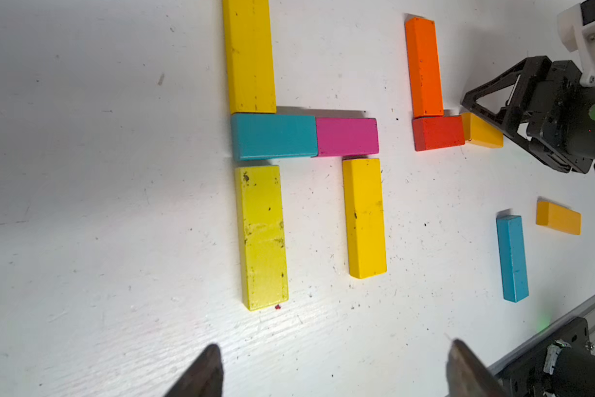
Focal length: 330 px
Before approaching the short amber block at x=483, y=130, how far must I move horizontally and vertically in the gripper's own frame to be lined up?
Right 161 millimetres, then down 33 millimetres.

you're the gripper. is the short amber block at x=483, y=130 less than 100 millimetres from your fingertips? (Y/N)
N.

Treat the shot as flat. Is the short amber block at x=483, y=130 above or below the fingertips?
Above.

